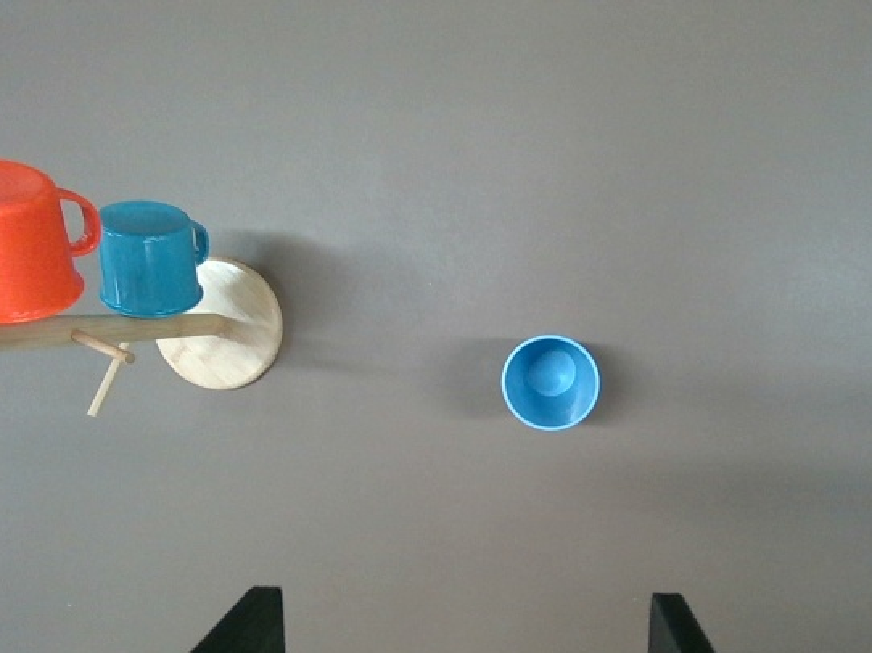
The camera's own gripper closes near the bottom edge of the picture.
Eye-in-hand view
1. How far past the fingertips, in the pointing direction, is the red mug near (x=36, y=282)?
Approx. 203 mm.
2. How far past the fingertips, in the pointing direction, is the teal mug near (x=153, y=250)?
Approx. 317 mm.
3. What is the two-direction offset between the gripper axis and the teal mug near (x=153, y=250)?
Shift 258 mm left and 143 mm up.
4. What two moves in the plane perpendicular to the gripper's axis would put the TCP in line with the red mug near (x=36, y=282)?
Go 262 mm left and 109 mm up.
